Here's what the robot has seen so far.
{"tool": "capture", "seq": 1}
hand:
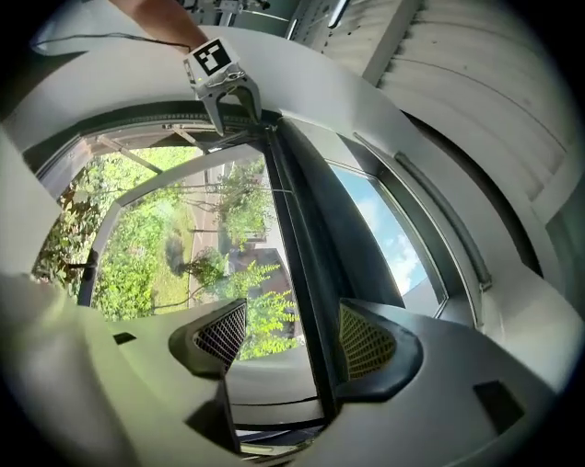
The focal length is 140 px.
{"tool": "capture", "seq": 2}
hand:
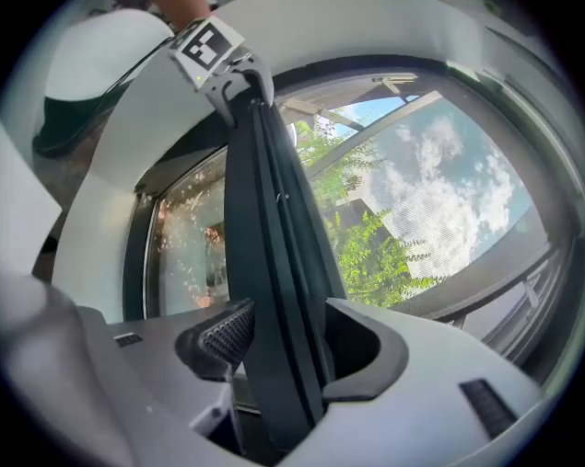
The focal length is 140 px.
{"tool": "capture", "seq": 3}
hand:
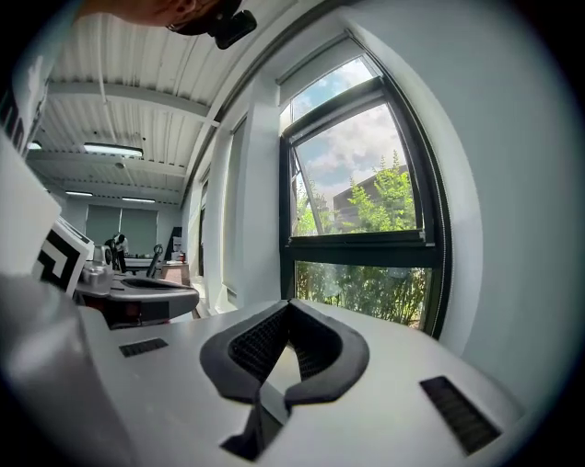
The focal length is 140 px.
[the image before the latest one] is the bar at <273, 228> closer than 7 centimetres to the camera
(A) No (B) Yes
A
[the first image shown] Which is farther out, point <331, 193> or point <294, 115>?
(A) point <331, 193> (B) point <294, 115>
B
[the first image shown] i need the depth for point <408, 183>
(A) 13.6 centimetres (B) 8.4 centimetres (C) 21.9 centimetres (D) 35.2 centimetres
D
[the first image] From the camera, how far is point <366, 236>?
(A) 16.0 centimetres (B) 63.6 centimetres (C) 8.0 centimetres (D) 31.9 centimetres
A
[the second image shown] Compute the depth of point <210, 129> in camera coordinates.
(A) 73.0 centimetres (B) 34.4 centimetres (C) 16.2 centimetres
B
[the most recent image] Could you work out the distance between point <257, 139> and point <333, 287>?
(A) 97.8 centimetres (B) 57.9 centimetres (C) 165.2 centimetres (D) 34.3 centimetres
A
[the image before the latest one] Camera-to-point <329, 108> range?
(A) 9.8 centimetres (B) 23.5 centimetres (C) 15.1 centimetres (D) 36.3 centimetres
D
